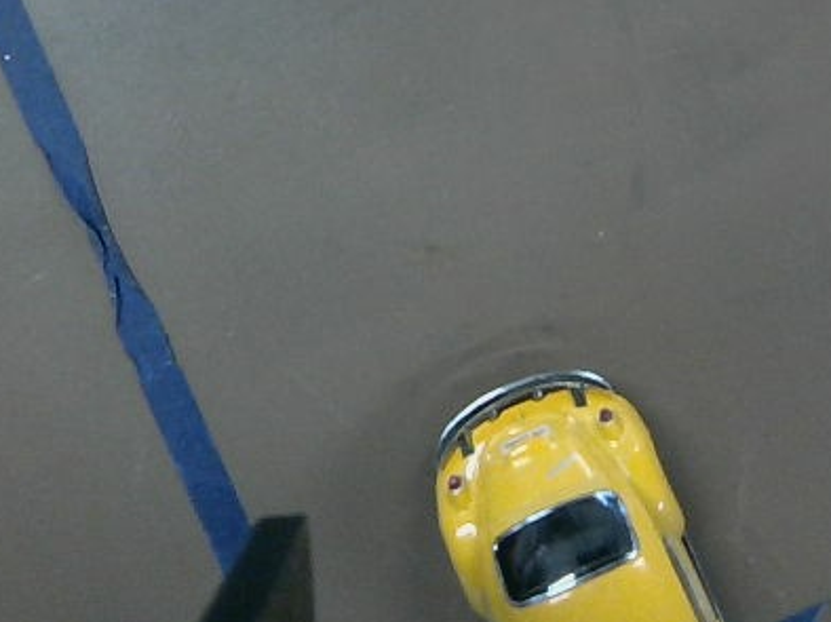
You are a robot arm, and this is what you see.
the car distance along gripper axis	3.0 cm.
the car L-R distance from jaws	Left 0.6 cm.
